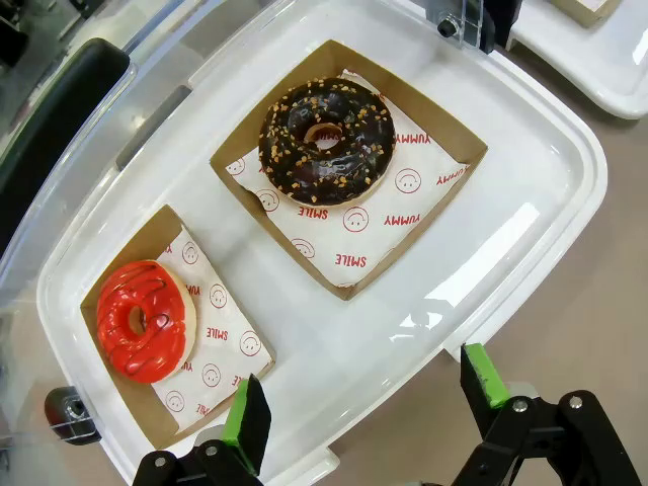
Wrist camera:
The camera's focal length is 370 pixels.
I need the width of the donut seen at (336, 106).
88mm
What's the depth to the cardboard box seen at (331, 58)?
240mm
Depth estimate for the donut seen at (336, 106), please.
228mm
